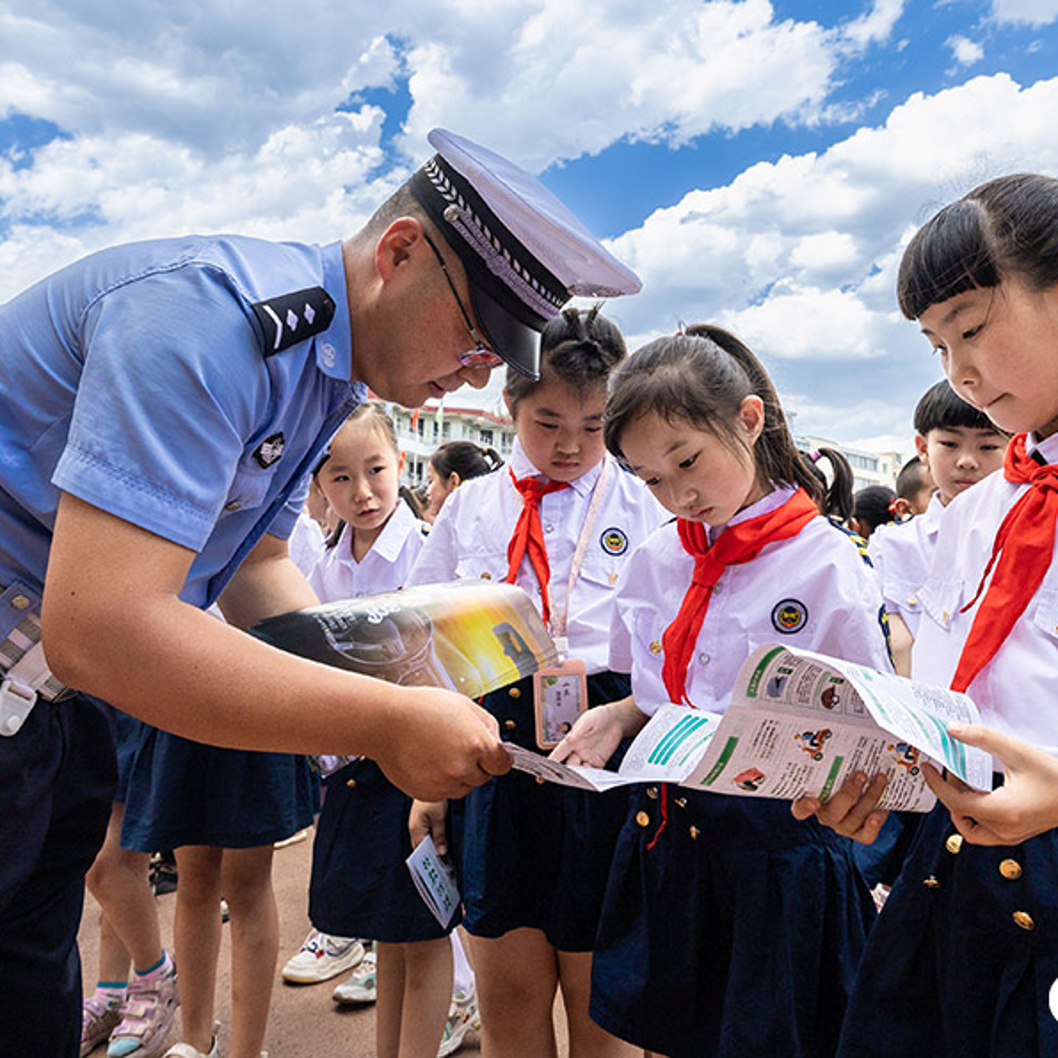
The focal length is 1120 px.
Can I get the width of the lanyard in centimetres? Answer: 1.3 centimeters
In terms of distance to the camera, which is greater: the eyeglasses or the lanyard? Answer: The lanyard
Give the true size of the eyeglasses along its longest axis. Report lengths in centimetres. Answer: 13.7 centimeters
